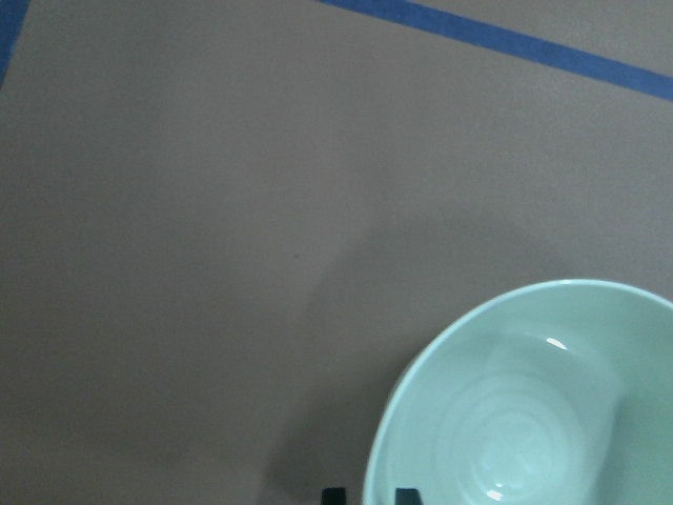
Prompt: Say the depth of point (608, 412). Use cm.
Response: Close to 17.4cm.

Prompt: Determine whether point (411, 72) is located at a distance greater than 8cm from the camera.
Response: Yep

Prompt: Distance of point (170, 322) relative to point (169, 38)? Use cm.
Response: roughly 10.1cm

